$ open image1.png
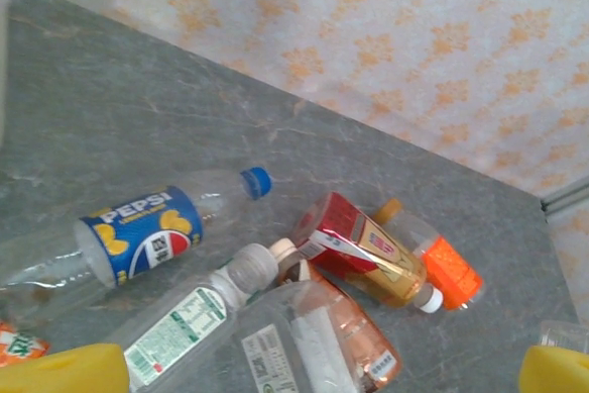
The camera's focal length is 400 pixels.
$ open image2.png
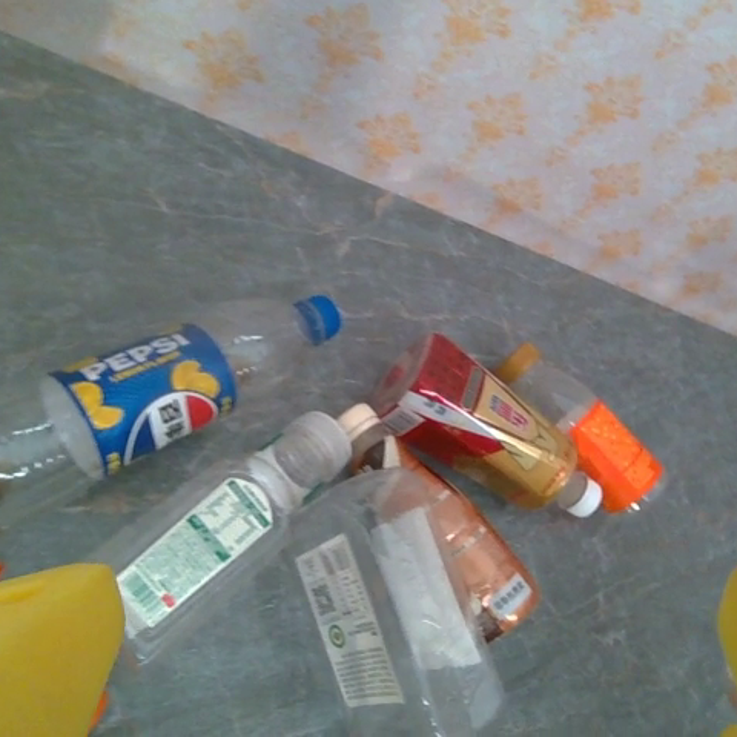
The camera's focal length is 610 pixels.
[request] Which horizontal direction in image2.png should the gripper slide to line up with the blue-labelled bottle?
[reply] Left.
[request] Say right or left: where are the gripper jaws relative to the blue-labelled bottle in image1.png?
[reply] Right.
